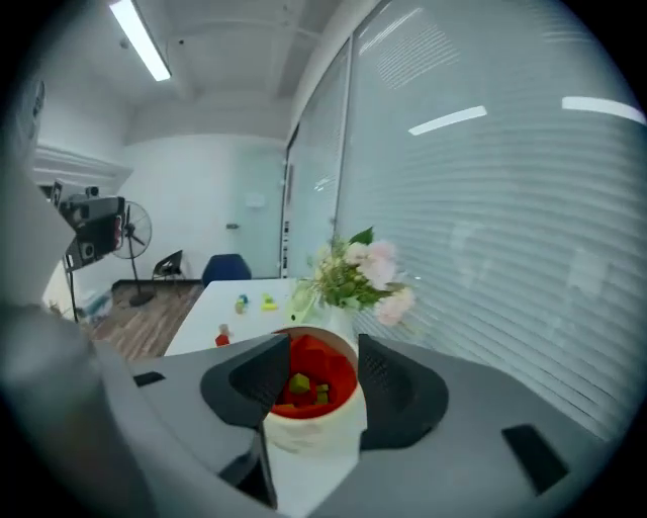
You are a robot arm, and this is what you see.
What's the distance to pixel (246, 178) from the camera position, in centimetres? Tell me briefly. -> Measured from the camera, pixel (246, 178) is 205.9 centimetres away.
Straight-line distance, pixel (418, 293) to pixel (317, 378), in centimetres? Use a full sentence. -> A string stretched from pixel (418, 293) to pixel (317, 378) would measure 29.9 centimetres.
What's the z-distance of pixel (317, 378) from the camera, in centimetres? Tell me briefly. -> By my estimate, pixel (317, 378) is 27.0 centimetres from the camera.
